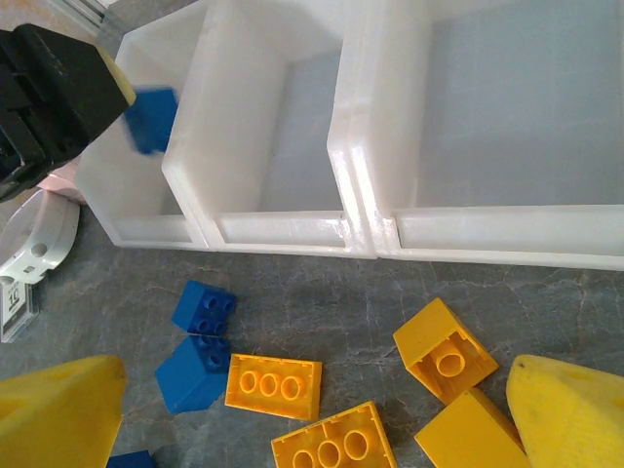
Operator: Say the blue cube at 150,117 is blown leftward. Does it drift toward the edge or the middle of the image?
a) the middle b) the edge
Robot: b
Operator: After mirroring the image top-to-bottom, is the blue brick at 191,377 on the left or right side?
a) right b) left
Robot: b
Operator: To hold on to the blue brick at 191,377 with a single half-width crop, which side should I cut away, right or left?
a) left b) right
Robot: b
